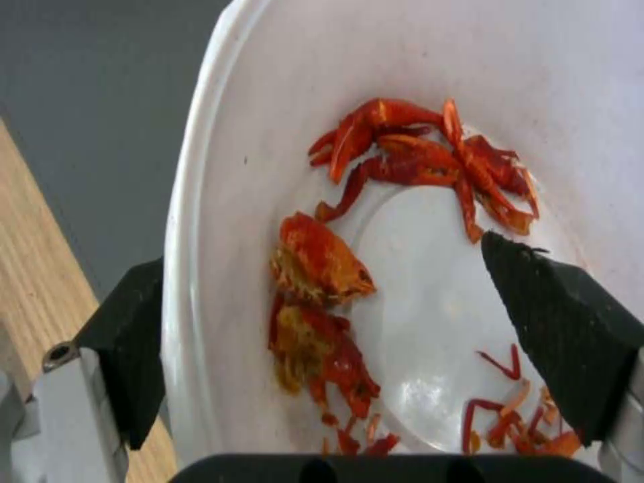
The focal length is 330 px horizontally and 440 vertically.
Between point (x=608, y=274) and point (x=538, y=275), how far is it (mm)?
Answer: approximately 121 mm
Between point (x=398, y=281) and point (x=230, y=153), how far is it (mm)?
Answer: approximately 105 mm
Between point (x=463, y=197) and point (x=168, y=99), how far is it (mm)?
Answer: approximately 199 mm
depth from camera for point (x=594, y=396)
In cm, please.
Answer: approximately 7.9 cm
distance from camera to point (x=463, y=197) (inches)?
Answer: approximately 7.5 in
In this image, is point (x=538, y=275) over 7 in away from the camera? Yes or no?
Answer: no
